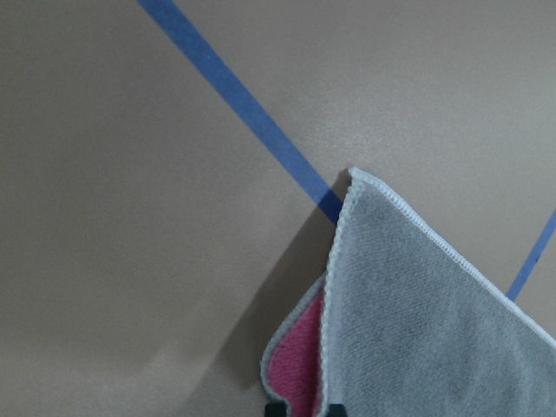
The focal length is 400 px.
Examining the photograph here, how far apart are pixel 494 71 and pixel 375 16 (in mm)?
86

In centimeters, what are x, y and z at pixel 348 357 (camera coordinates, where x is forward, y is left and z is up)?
(19.0, -3.3, -6.9)

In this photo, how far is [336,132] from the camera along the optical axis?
0.183 metres

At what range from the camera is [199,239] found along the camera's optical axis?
0.160 metres

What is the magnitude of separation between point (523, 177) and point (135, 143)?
22.3 cm

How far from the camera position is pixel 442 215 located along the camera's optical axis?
0.705ft

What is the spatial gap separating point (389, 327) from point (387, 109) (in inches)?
4.19

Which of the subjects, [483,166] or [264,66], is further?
[483,166]

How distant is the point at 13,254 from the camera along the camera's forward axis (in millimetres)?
133

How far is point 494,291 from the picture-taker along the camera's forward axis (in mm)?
237

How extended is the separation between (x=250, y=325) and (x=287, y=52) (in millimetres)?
116

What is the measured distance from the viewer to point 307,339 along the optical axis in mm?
181

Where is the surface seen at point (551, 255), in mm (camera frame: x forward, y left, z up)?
(262, -178, -30)

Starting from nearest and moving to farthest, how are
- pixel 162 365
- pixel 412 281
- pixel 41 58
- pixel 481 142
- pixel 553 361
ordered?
pixel 41 58, pixel 162 365, pixel 412 281, pixel 481 142, pixel 553 361

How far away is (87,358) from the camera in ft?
0.476

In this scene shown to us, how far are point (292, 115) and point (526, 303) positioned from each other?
0.199m

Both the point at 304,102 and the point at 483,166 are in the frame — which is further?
the point at 483,166

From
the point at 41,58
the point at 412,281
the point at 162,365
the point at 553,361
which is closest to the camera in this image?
the point at 41,58

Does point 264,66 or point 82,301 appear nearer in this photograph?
point 82,301

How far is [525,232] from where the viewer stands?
0.248 metres

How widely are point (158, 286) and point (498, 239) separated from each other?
194mm

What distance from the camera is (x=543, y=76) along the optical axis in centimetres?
24.5

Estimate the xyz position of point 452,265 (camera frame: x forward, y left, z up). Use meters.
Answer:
(0.216, -0.093, -0.030)
